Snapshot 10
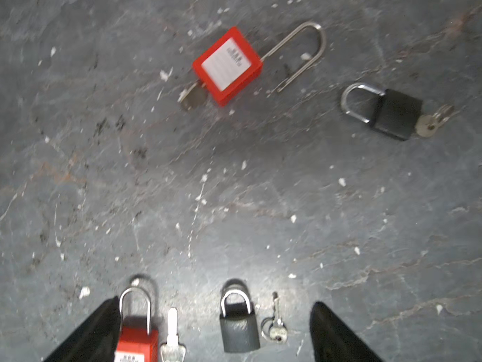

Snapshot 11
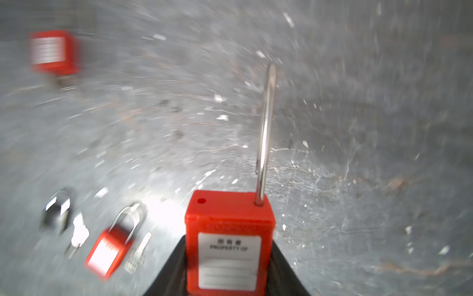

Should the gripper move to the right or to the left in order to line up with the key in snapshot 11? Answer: left
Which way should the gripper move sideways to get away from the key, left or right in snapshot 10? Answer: left
